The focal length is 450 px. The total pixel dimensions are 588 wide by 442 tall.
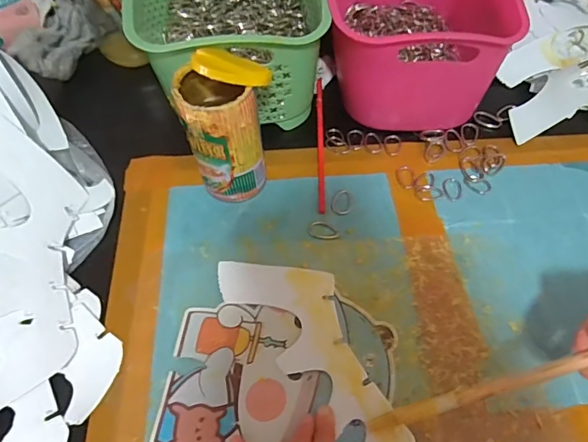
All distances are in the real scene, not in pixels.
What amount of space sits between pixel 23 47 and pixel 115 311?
0.310 metres

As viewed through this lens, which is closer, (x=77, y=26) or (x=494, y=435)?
(x=494, y=435)

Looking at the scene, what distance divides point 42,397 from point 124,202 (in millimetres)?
185

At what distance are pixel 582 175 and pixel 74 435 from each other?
0.530 metres

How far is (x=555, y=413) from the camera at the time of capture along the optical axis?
0.326m

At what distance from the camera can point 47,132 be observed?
0.456 metres

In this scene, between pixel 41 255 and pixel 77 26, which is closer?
pixel 41 255

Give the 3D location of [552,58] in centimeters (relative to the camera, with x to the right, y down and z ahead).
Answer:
(32.7, -20.4, 53.8)

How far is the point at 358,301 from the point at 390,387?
0.076 m

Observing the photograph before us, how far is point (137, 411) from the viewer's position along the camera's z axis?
34.5 centimetres

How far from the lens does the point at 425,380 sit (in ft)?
1.137

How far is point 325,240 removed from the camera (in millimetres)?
423

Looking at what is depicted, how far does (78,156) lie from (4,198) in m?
0.074

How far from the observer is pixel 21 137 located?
0.413m

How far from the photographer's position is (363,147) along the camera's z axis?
1.616 feet

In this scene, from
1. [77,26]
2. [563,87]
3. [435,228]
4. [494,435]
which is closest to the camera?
[494,435]

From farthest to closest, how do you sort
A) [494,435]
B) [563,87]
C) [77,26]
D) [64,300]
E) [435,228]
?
[77,26] → [563,87] → [435,228] → [64,300] → [494,435]

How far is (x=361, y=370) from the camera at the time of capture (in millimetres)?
352

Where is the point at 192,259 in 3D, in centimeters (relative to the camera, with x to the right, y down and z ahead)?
(-9.0, 3.5, 41.7)

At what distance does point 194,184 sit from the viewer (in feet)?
1.554

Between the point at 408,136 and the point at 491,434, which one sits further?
the point at 408,136

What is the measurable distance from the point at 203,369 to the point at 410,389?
0.538 ft

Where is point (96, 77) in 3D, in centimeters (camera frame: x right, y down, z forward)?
(-24.6, -17.9, 59.8)
